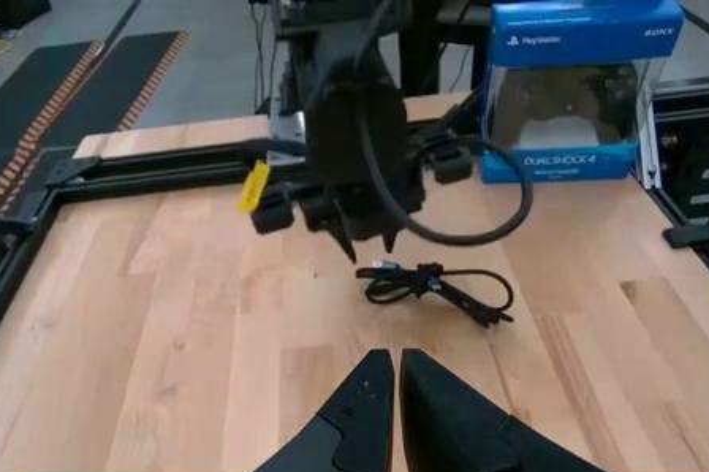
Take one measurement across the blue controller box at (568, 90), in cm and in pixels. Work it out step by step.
True size ~ 17.5 cm
Endpoints: (486, 90), (652, 90)
Apparent size = 652 - 486 = 166 px
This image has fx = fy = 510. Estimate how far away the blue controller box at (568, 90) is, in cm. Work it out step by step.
Distance = focal length * true size / apparent size = 510 * 17.5 / 166 = 53.8 cm
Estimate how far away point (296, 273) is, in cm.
54.5
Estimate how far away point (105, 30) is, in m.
3.62
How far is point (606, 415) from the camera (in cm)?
40.0
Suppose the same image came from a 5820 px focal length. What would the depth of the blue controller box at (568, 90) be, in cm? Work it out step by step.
Distance = focal length * true size / apparent size = 5820 * 17.5 / 166 = 613.6 cm
